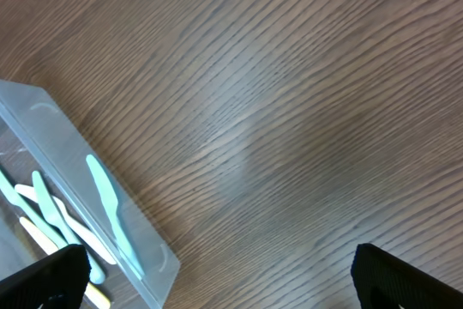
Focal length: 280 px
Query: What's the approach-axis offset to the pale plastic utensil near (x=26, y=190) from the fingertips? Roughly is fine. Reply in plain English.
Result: Still 25 centimeters.
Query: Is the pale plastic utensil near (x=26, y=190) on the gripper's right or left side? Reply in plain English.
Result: Left for the pale plastic utensil near (x=26, y=190).
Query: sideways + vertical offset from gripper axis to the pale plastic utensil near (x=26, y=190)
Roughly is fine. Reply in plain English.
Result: It's 26 centimeters left and 13 centimeters down in the gripper's frame.
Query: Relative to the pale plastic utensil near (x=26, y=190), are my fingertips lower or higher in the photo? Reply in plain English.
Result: In the photo, the fingertips appear lower than the pale plastic utensil near (x=26, y=190).
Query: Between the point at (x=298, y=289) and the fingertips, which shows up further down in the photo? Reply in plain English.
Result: In the photo, the point at (x=298, y=289) appears further down.
